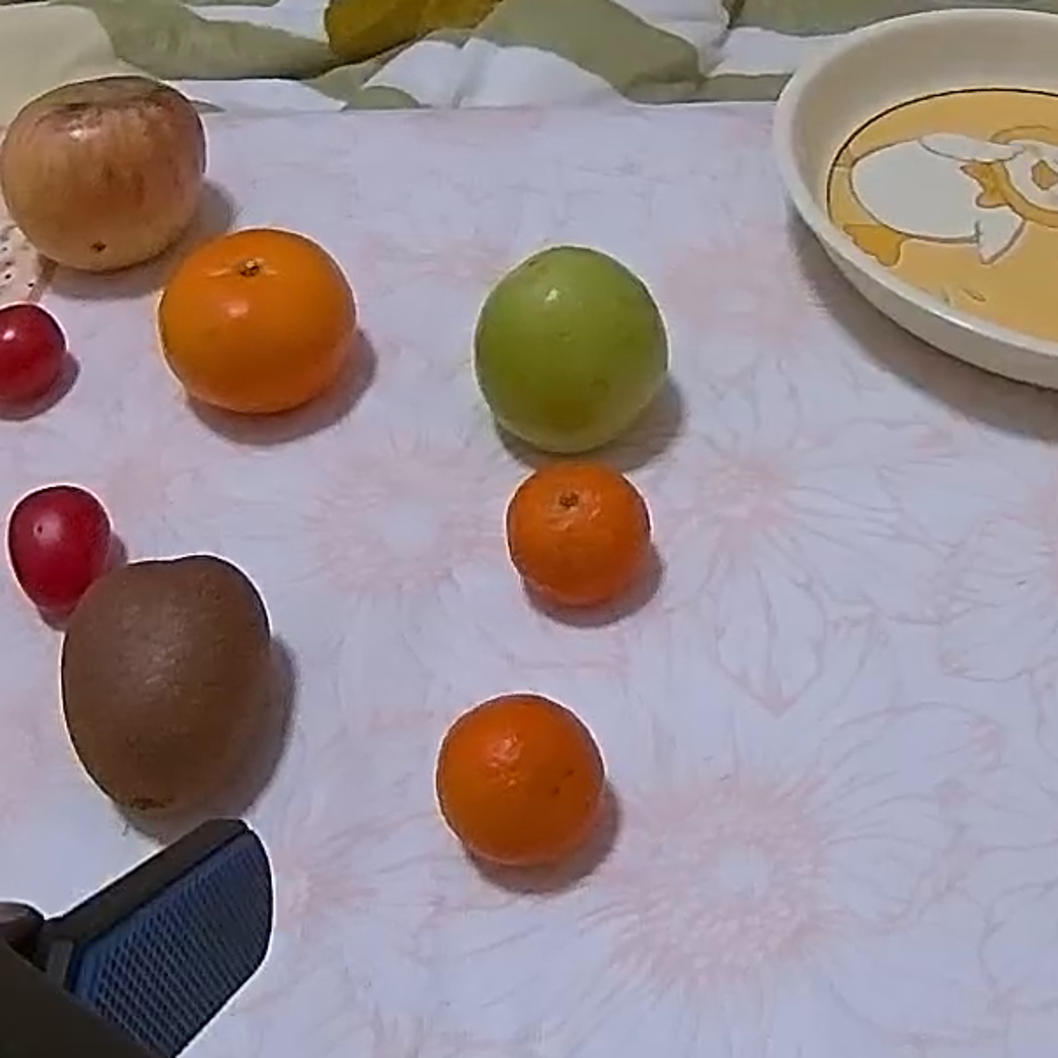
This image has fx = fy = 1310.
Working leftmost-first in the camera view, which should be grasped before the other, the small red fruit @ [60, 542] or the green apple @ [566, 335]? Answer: The small red fruit
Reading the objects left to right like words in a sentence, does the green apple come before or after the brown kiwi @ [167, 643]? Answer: After
